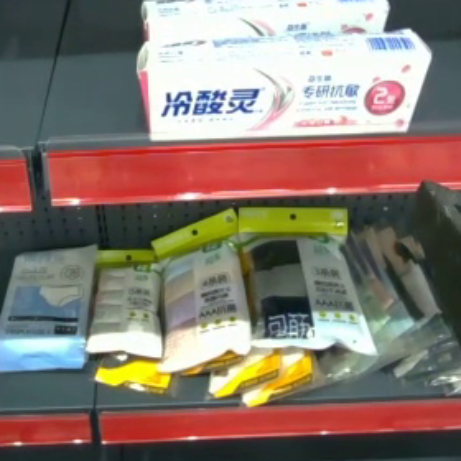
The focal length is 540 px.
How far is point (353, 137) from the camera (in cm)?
37.4
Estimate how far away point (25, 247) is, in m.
0.85
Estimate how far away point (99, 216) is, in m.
0.82
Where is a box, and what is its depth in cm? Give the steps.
Pixel: (305, 84)
Edges: (142, 90), (424, 80)
Apparent size = √((424 − 142)² + (90 − 80)²) = 282 px
True size ≈ 18.2 cm
Depth = focal length × true size / apparent size = 540 × 18.2 / 282 = 34.9 cm
